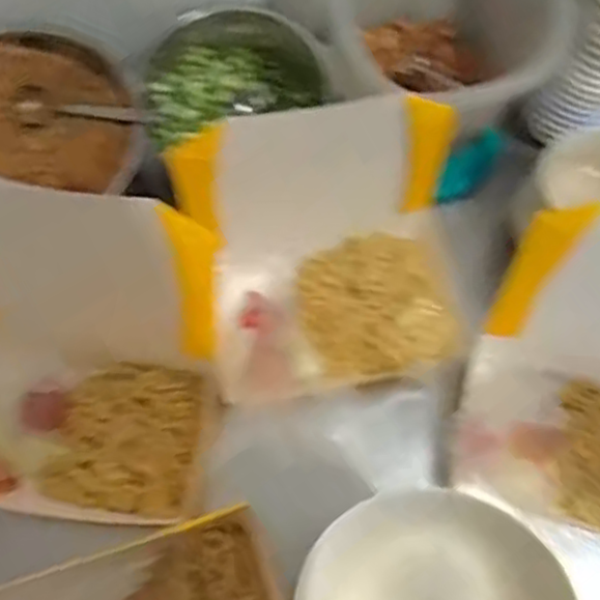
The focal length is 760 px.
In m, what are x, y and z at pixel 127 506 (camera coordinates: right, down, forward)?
(-0.136, 0.164, 0.599)

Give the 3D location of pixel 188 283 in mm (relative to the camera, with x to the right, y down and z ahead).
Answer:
(-80, -12, 539)

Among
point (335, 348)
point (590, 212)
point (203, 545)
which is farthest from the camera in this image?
point (335, 348)

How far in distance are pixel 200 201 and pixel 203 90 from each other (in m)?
0.190

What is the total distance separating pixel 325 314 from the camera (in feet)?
2.122

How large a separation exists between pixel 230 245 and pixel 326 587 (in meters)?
0.310

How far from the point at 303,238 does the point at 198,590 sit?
30.2cm

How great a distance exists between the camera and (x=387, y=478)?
631 mm

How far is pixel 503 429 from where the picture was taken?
1.974 ft

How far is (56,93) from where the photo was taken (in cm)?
64.3

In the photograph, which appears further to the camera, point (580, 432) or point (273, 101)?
point (273, 101)

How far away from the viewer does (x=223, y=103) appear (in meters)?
0.700

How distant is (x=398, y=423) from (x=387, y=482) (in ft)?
0.164

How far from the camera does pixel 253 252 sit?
2.164 feet

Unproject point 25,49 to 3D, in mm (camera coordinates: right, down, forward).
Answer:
(-227, -207, 629)

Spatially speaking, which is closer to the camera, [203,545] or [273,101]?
[203,545]

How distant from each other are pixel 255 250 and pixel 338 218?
0.253ft

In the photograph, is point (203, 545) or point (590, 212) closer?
point (590, 212)

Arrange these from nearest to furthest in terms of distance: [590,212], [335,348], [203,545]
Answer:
[590,212], [203,545], [335,348]

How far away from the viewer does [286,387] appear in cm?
62.3

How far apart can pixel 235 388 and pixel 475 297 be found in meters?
0.224

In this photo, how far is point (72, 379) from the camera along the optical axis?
623mm

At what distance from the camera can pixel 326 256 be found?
657 mm
